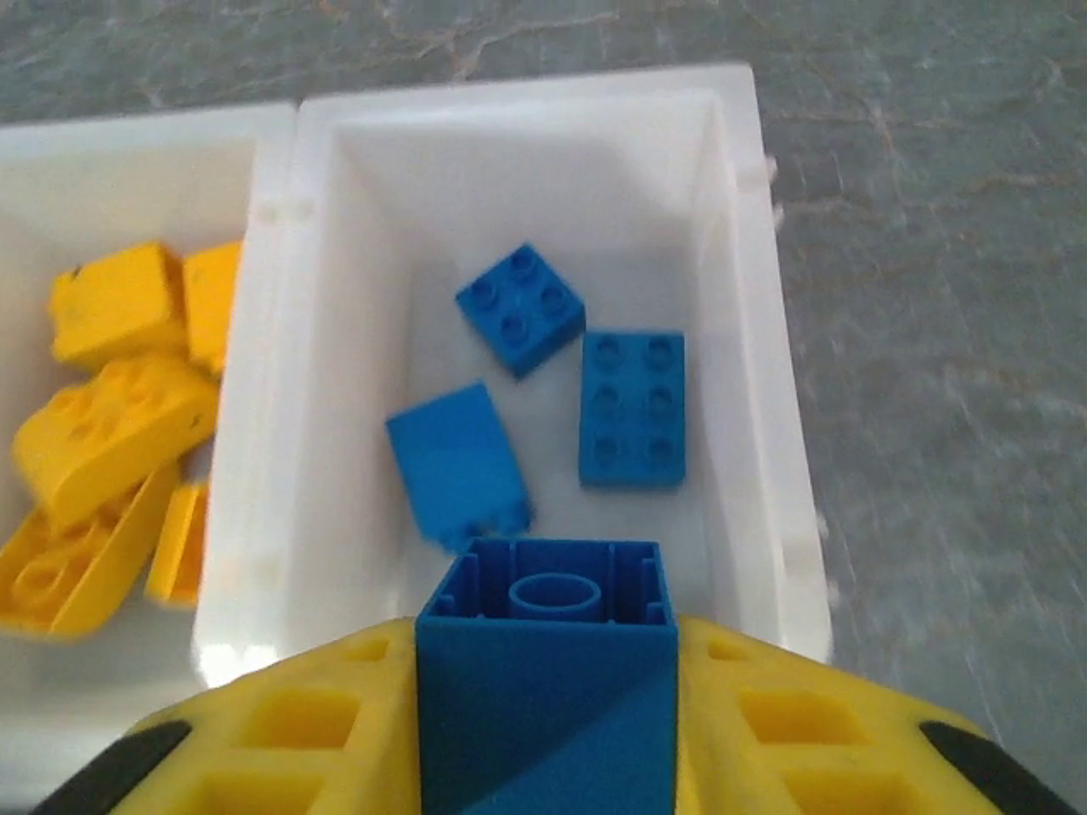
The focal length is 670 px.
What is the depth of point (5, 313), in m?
0.21
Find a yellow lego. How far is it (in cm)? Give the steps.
Position in the image: (114, 306)
Opposite edges: (54, 318), (182, 295)
Apparent span = sqrt((182 - 54)^2 + (318 - 295)^2) = 130 px
True span ≈ 4.3 cm
Depth = focal length * true span / apparent span = 670 * 4.3 / 130 = 22.2 cm
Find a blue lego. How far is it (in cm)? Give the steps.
Position in the image: (450, 445)
Opposite edges: (407, 488), (512, 453)
Apparent span = sqrt((512 - 407)^2 + (488 - 453)^2) = 111 px
True span ≈ 3.1 cm
Depth = focal length * true span / apparent span = 670 * 3.1 / 111 = 18.7 cm
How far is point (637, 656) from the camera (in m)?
0.08
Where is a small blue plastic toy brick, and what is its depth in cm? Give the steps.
Position in the image: (549, 640)
Opposite edges: (418, 676), (676, 676)
Apparent span = 676 - 418 = 258 px
True span ≈ 3.0 cm
Depth = focal length * true span / apparent span = 670 * 3.0 / 258 = 7.8 cm
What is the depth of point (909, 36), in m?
0.26
